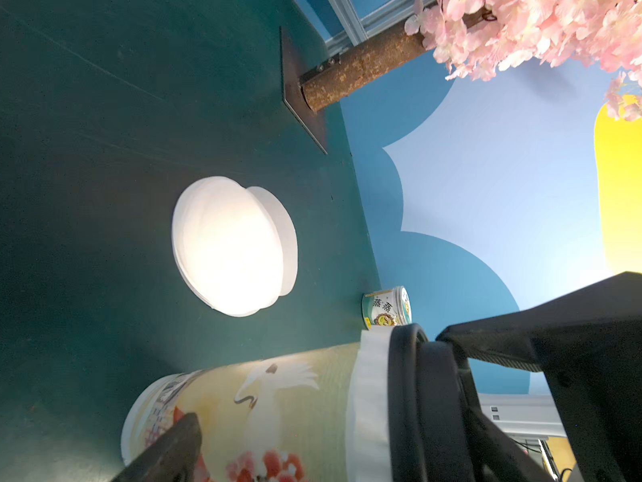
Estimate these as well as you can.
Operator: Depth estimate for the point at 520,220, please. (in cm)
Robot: Close to 60.7 cm.
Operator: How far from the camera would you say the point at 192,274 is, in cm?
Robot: Maybe 21.0 cm.
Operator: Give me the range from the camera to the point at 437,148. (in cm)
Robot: 64.3 cm from the camera.
